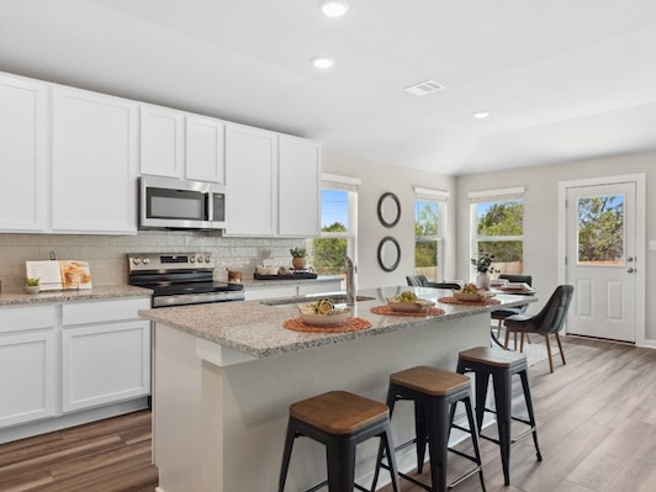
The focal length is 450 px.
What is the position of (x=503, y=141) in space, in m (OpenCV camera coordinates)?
(2.25, -1.34, 5.68)

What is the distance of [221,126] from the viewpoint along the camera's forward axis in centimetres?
398

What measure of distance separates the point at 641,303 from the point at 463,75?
12.6ft

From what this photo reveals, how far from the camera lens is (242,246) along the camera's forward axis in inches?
179

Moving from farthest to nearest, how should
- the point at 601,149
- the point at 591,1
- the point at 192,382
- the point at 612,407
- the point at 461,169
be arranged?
the point at 461,169 > the point at 601,149 > the point at 612,407 > the point at 591,1 > the point at 192,382

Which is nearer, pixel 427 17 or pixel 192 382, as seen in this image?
pixel 192 382

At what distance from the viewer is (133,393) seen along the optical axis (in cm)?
326

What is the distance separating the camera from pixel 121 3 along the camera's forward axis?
253 centimetres

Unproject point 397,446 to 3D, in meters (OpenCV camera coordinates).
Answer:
(0.38, 1.08, 2.41)

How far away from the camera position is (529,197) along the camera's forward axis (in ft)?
20.8

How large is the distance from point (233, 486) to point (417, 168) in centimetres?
525

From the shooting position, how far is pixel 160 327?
2182 mm

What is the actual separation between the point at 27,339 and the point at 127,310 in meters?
0.61

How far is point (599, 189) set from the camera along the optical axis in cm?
569

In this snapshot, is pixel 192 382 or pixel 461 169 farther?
pixel 461 169

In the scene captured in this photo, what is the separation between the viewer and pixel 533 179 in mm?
6294

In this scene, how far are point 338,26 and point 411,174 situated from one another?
370 cm

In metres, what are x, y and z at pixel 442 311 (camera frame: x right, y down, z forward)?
(0.58, 0.33, 2.25)

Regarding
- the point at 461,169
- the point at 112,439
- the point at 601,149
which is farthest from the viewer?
the point at 461,169

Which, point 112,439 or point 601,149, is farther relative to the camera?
point 601,149

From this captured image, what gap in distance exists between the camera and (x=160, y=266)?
153 inches

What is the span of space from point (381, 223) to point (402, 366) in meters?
3.49

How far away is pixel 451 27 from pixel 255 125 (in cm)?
224
